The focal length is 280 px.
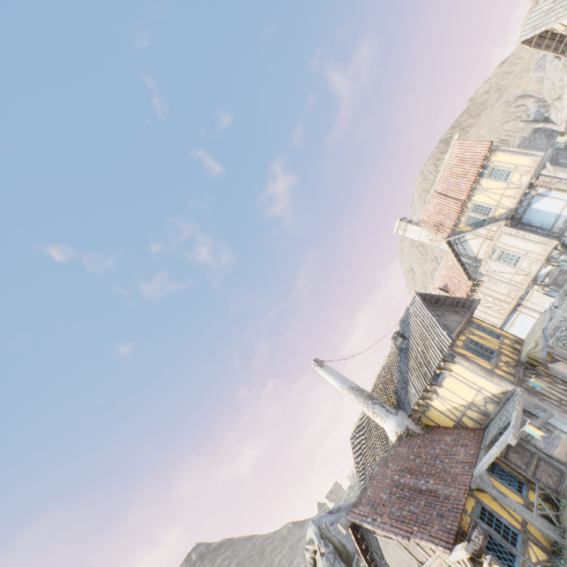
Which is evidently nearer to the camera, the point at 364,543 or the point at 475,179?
the point at 364,543

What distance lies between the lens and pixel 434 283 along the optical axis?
26703 millimetres

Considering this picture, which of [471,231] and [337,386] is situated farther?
[471,231]

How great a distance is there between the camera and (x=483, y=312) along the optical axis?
22.9 meters

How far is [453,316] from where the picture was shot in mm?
16641

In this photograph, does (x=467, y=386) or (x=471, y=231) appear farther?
(x=471, y=231)

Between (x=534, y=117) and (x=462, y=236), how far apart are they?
44.9 m

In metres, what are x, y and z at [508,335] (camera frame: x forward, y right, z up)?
(16.44, 13.02, -3.00)

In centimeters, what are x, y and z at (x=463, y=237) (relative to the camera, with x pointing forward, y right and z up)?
(2148, 1366, 346)

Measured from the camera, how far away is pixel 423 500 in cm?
1093

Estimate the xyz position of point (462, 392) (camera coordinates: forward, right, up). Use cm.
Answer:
(1373, 869, -525)

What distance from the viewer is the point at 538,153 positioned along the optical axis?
18.0m

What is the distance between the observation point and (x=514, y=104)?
236ft

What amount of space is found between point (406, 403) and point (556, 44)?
765 inches

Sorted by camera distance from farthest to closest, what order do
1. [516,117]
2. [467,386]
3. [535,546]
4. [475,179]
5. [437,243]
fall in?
[516,117], [437,243], [475,179], [467,386], [535,546]

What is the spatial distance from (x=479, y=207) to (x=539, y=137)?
41.2 m

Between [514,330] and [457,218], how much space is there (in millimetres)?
9929

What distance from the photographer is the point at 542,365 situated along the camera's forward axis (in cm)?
1348

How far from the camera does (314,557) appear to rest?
16.9 m

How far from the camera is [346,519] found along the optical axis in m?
11.1

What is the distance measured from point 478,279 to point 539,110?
45123 millimetres

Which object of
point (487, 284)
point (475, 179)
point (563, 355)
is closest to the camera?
point (563, 355)

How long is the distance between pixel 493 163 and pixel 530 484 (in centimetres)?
1883
